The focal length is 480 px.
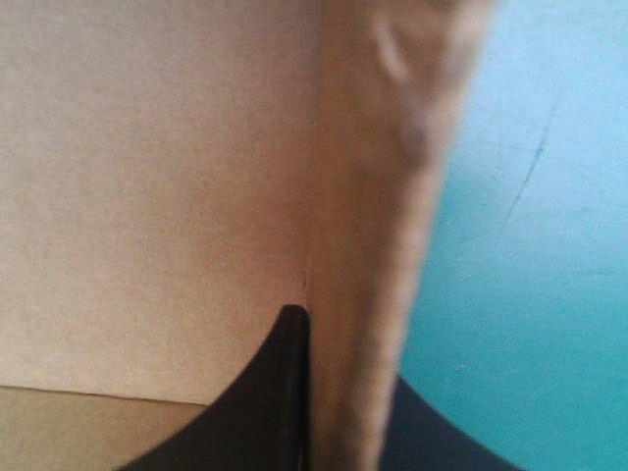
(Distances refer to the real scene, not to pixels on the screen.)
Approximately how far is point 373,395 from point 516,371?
4.39 inches

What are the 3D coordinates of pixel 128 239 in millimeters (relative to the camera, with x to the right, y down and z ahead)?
(-62, 9, 164)

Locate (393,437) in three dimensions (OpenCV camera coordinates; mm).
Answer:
(11, 31, 67)

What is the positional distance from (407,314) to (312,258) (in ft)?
0.12

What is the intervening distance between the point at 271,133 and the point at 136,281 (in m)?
0.07

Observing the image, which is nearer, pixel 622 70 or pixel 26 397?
pixel 622 70

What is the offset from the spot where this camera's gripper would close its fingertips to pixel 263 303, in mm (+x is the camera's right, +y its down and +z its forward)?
(-18, -1, 44)

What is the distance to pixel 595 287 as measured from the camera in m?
0.16

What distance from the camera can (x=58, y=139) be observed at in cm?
15.6

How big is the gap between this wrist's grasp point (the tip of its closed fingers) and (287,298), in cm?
4.4

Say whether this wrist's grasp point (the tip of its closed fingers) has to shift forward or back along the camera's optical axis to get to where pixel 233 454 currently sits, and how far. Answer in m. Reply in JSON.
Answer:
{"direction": "back", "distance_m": 0.061}

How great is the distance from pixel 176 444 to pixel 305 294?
102 millimetres

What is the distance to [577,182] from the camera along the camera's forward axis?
15.0cm

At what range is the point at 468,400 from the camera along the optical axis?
0.17 metres

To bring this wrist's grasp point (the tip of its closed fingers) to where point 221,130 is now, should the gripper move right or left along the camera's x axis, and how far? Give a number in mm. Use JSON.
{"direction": "left", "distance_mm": 30}

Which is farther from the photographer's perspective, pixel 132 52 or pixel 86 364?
pixel 86 364

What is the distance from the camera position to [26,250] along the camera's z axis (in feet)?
0.55

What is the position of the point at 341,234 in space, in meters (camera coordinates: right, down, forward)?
(0.009, 0.007, 0.154)

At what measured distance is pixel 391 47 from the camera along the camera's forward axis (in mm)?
140

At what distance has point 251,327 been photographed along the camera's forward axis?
169mm

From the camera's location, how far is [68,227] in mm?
164

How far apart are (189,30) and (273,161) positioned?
0.04m

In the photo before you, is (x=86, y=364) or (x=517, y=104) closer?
(x=517, y=104)

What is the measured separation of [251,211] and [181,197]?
24 mm

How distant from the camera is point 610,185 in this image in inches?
5.88
